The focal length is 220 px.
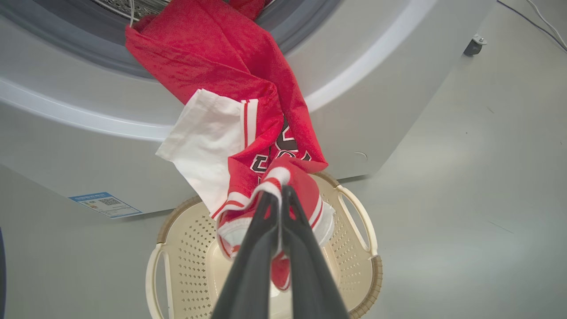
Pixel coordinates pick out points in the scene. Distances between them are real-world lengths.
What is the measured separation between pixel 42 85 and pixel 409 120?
0.46m

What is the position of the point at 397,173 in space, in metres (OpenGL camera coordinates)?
(0.277, 0.003, -0.525)

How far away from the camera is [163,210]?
1.577ft

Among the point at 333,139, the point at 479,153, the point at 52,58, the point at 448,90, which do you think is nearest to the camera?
the point at 52,58

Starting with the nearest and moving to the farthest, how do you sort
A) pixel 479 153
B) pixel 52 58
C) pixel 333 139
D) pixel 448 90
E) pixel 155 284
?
pixel 52 58, pixel 155 284, pixel 333 139, pixel 479 153, pixel 448 90

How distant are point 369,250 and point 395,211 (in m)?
0.22

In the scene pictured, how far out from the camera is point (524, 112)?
0.64m

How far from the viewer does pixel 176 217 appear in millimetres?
324

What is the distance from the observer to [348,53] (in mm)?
235

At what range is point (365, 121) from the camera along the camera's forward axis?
320 mm

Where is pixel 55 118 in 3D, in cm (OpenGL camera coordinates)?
(-24.1, 6.1, -21.8)

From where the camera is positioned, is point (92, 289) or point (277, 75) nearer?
point (277, 75)

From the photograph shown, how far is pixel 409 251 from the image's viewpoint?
0.43 metres

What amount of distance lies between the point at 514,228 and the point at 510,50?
84.9 cm

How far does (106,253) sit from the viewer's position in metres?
0.43

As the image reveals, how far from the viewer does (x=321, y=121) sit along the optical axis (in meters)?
0.30

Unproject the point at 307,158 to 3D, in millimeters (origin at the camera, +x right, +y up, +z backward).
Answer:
(27, 17, -242)

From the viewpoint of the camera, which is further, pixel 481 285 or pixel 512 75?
pixel 512 75

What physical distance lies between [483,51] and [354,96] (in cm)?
98.2

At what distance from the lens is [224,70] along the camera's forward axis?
0.21m

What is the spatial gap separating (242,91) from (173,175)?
7.92 inches

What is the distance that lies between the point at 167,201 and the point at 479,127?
833 millimetres
